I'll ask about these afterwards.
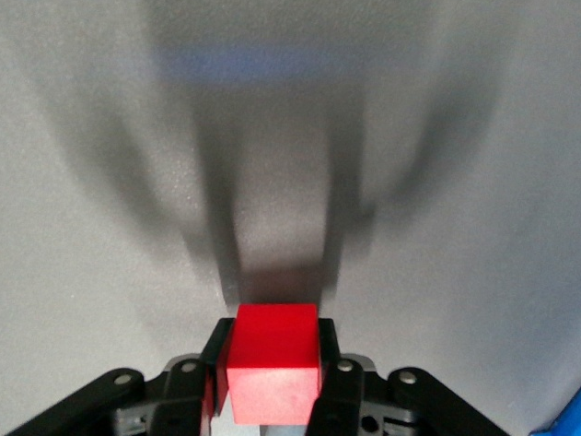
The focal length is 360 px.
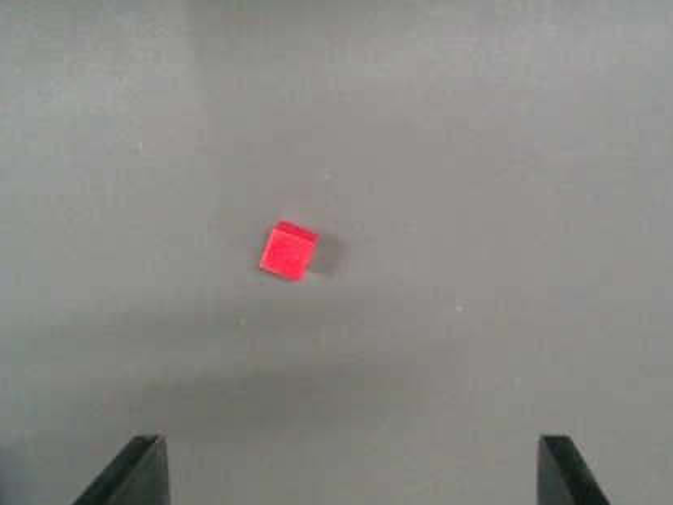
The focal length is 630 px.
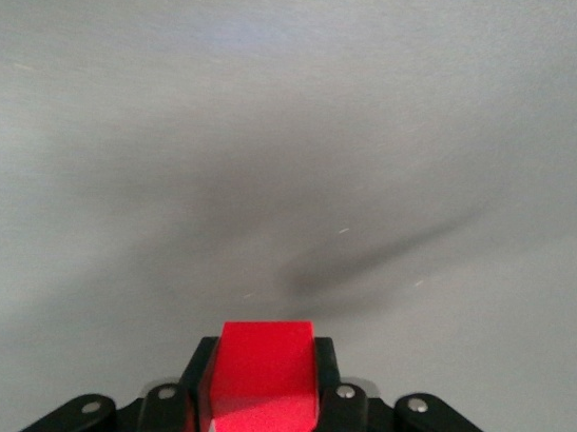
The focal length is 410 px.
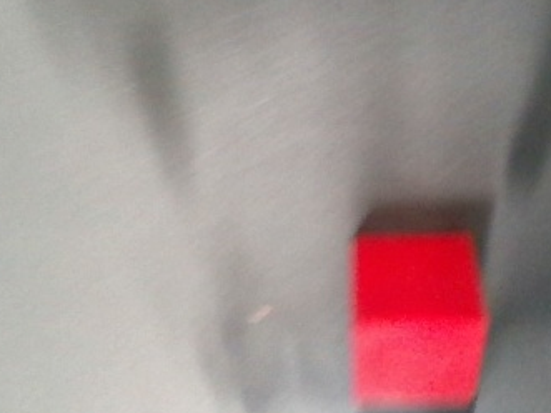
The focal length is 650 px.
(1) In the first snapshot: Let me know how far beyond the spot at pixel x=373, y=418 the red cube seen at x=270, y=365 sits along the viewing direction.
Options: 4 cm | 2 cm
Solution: 2 cm
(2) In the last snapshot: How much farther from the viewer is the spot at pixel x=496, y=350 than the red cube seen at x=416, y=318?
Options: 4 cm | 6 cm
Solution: 6 cm
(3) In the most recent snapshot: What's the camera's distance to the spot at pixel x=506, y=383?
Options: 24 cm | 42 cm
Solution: 24 cm
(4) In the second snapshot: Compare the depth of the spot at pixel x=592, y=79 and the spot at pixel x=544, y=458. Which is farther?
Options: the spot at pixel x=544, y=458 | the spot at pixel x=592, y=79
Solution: the spot at pixel x=592, y=79
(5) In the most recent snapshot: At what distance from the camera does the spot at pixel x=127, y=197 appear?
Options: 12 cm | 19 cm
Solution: 19 cm
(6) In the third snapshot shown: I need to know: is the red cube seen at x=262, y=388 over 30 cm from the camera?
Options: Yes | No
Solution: No
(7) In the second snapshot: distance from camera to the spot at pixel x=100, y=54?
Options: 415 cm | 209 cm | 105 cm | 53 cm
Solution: 53 cm
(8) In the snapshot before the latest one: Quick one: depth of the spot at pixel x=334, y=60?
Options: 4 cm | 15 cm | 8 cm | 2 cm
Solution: 15 cm
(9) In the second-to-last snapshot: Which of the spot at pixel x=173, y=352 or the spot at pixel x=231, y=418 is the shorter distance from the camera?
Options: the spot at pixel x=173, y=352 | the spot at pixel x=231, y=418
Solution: the spot at pixel x=231, y=418
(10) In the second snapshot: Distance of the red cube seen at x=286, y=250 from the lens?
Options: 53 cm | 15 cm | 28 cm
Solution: 53 cm
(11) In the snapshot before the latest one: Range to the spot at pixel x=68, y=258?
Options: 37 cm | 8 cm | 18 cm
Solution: 18 cm
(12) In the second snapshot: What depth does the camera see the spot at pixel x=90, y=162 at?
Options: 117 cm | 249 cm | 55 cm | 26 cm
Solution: 55 cm
